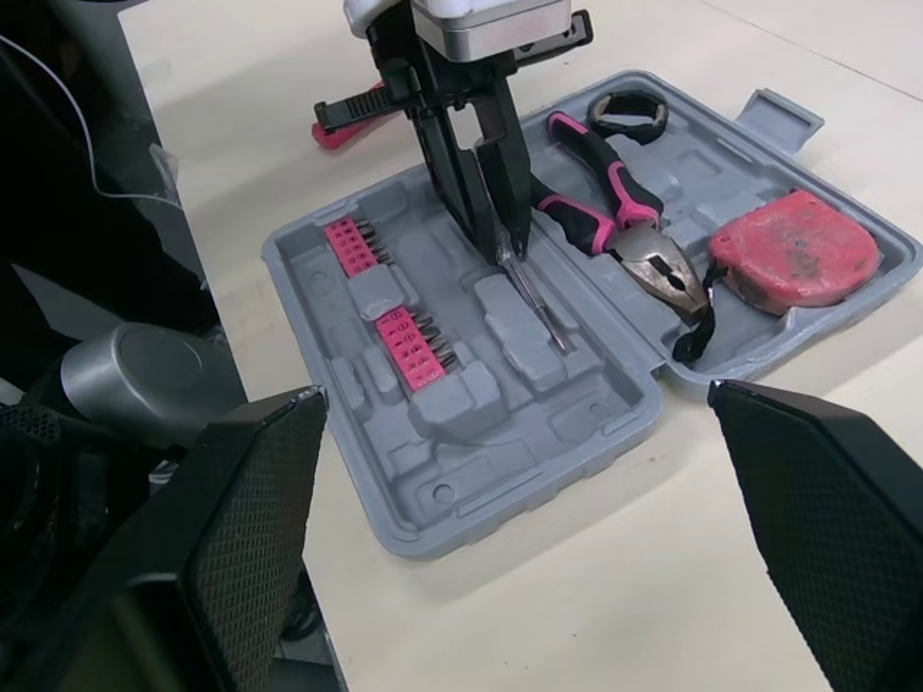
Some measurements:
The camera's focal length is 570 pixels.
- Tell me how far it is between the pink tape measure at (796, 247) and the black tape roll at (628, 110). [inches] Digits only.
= 5.6
